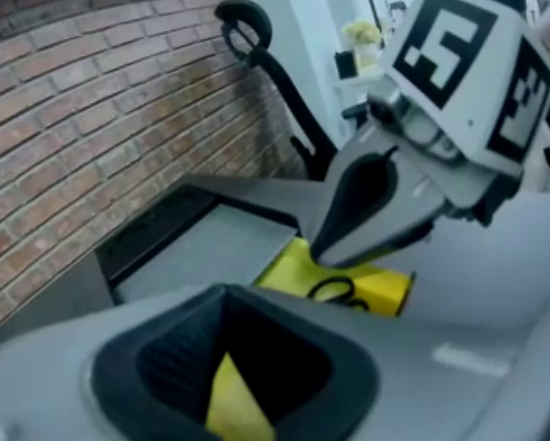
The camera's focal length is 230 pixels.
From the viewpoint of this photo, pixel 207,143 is 70.4 centimetres away.
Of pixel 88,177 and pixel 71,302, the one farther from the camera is pixel 88,177.
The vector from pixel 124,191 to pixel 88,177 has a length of 10.1 centimetres.
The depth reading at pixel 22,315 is 32.3 centimetres.
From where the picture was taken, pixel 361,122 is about 100.3 centimetres away.
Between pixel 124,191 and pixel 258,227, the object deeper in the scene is pixel 124,191.
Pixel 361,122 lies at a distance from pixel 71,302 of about 117.8 centimetres.
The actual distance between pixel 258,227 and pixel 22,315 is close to 54.4 centimetres.
